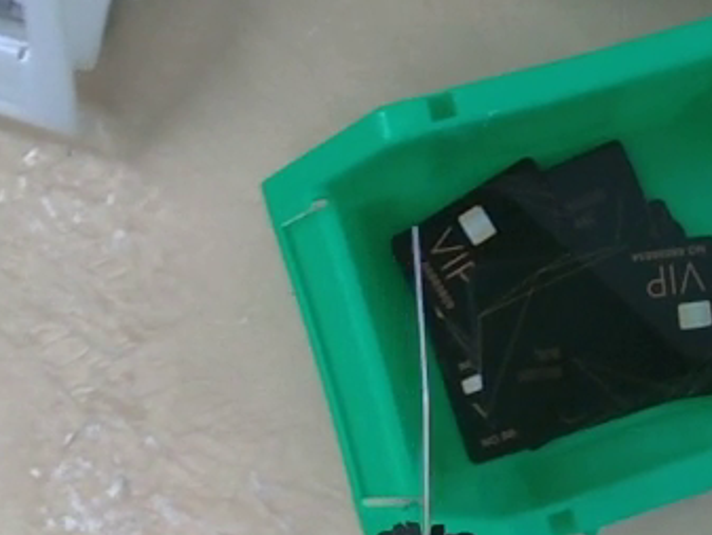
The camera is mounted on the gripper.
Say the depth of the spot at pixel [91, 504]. 32.0 centimetres.
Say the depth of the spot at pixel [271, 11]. 32.6 centimetres.
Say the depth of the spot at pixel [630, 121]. 29.8 centimetres.
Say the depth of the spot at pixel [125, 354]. 32.2 centimetres.
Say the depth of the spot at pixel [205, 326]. 32.1 centimetres.
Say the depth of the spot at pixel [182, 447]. 31.9 centimetres.
